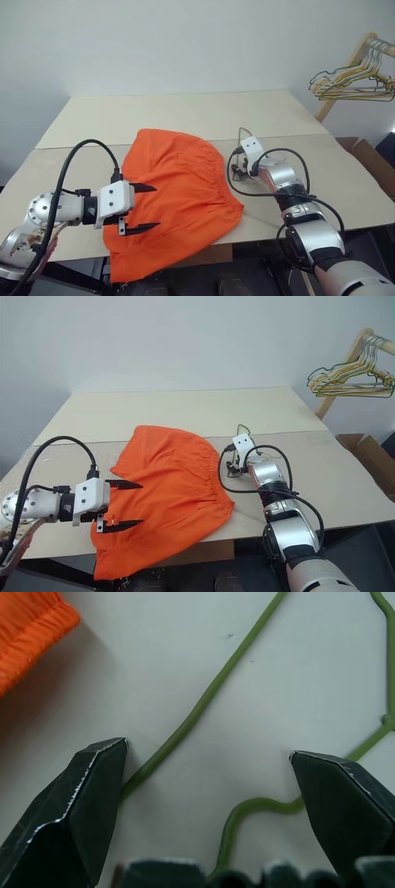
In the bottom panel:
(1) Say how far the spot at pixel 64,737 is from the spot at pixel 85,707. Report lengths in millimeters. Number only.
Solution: 14
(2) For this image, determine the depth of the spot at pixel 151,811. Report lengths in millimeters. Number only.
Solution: 95
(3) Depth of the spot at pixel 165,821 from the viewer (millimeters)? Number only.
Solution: 95
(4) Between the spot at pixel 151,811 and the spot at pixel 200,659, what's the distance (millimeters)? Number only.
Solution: 69
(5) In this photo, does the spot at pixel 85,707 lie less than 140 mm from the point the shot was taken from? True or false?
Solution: true
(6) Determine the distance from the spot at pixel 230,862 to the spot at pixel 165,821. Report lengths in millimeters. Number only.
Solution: 27
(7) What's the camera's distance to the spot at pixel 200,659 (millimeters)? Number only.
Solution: 117
